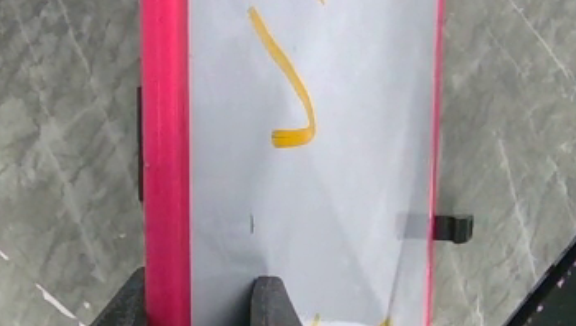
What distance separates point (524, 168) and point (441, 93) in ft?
0.238

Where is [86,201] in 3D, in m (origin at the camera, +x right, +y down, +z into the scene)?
(-0.092, 0.018, 0.318)

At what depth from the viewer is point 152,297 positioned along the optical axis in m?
0.112

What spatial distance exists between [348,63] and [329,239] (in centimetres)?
5.1

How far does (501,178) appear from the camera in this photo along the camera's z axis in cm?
41.6

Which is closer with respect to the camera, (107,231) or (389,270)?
(389,270)

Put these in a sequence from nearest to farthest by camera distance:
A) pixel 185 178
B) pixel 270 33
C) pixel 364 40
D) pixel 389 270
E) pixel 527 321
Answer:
pixel 185 178, pixel 270 33, pixel 364 40, pixel 389 270, pixel 527 321

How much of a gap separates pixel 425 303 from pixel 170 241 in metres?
0.284

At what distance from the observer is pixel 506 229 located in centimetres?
42.0

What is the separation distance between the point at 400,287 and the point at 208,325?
19.4cm

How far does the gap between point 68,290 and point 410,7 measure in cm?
19.4

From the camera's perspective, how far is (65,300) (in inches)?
12.46

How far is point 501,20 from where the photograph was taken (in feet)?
1.337

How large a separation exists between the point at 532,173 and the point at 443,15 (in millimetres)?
112

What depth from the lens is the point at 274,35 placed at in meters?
0.149

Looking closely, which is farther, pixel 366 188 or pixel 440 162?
pixel 440 162

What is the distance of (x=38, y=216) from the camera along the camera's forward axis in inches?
12.19

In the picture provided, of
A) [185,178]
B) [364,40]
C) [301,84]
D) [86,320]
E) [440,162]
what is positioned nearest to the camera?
[185,178]

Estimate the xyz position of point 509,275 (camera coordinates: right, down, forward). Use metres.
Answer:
(0.129, 0.067, 0.424)

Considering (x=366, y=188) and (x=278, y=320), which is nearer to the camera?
(x=278, y=320)

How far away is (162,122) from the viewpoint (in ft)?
0.356

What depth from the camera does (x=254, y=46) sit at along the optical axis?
139 millimetres

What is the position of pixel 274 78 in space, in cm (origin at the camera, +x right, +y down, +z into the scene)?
(-0.3, -1.7, 15.0)
